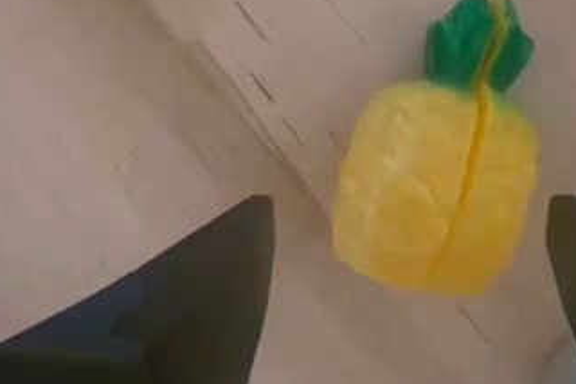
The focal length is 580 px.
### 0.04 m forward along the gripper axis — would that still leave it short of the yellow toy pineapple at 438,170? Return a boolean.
false

